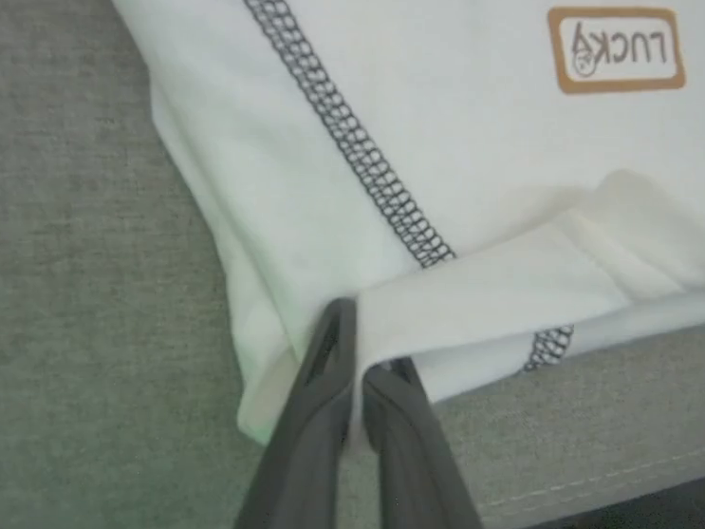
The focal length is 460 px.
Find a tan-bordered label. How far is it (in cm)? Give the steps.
Pixel: (616, 48)
Edge pixels: (615, 8), (618, 91)
Size in the image = sqrt((618 - 615)^2 + (91 - 8)^2) = 83 px
Actual size: about 2.4 cm
Distance from the camera = focal length * actual size / size in the image = 460 * 2.4 / 83 = 13.3 cm
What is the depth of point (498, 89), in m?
0.13
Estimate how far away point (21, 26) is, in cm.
8.7
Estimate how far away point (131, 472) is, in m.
0.10
